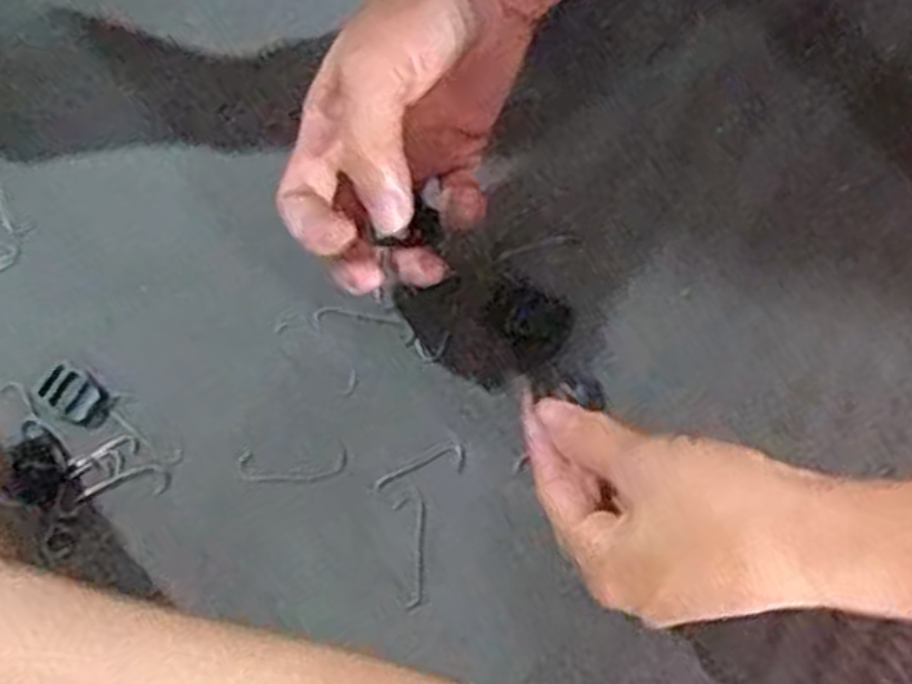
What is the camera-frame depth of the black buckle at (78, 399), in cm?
45.9
